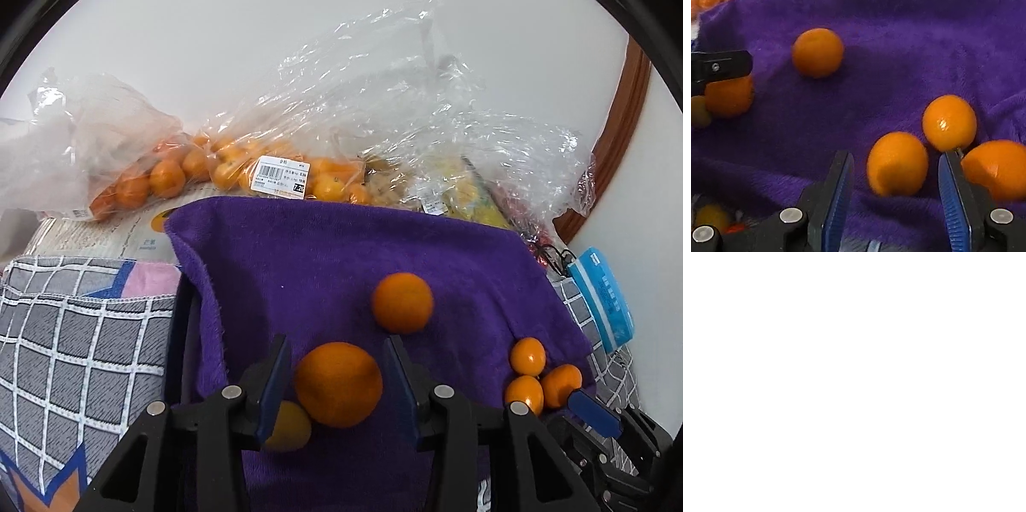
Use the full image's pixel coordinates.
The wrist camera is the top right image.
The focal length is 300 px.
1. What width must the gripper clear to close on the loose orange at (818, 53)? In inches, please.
1.7 inches
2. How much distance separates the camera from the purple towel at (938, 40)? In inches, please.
10.0 inches
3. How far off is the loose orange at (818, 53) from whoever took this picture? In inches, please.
8.7 inches
